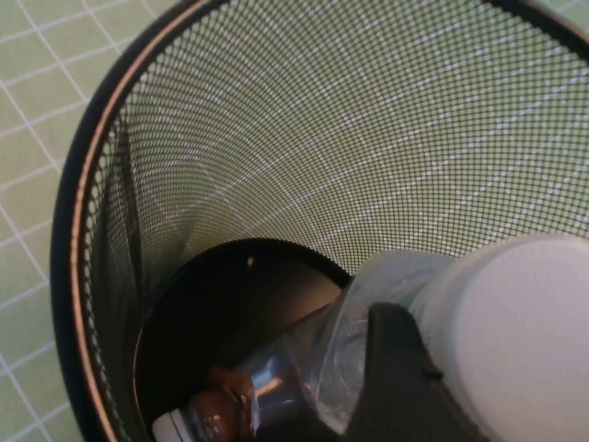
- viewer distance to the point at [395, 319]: 10 cm
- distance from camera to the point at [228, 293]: 40 cm
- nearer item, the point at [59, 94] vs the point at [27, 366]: the point at [27, 366]
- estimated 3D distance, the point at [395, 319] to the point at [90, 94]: 42 cm
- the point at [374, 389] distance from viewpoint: 8 cm
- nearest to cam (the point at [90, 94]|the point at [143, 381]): the point at [143, 381]
